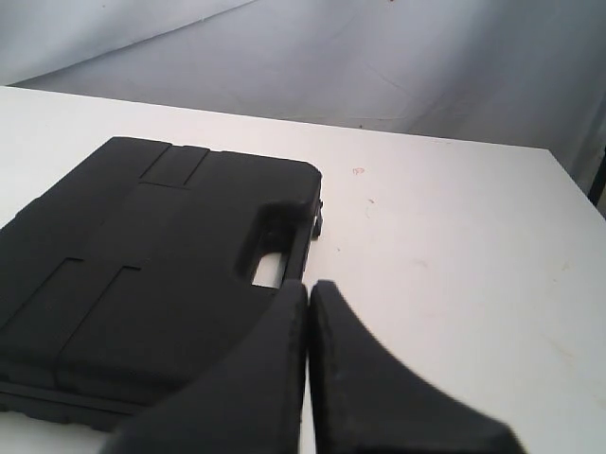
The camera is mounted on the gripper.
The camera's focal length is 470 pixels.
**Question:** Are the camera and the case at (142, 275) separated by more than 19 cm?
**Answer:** yes

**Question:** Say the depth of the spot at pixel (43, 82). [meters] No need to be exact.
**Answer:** approximately 0.99 m

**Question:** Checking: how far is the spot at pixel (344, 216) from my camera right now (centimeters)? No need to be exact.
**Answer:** approximately 49 cm

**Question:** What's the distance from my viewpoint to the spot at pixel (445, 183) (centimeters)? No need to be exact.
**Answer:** approximately 57 cm

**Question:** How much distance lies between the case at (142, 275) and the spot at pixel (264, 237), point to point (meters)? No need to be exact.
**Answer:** approximately 0.13 m

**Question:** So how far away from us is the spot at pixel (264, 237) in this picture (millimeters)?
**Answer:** approximately 401 mm

